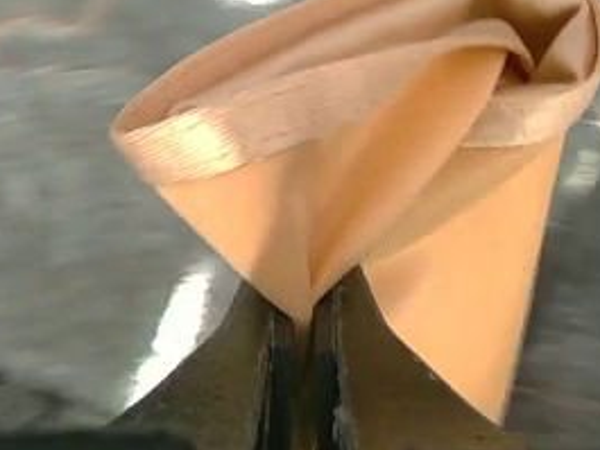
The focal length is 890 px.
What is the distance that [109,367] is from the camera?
31.0 cm

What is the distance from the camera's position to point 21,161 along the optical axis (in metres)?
0.27

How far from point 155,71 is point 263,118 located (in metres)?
0.14

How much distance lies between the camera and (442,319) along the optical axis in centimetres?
15.8

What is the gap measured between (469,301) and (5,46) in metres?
0.16

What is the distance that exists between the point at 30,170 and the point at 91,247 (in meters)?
0.03

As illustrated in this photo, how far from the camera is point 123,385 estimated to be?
31.3 cm

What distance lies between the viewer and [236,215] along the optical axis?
4.64 inches

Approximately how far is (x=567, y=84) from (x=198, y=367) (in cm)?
7.4

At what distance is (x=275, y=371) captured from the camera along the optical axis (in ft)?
0.32

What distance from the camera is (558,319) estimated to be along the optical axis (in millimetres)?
258

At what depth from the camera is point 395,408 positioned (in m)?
0.09

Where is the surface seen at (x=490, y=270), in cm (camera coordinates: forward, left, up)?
(15.7, -3.4, -0.8)

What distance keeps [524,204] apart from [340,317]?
0.05 m

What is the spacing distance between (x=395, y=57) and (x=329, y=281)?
0.104 ft

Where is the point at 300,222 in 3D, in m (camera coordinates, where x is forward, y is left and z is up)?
(0.119, 0.000, 0.000)

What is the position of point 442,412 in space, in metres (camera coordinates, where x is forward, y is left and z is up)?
(0.086, -0.014, -0.018)

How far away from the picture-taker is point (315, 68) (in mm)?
116
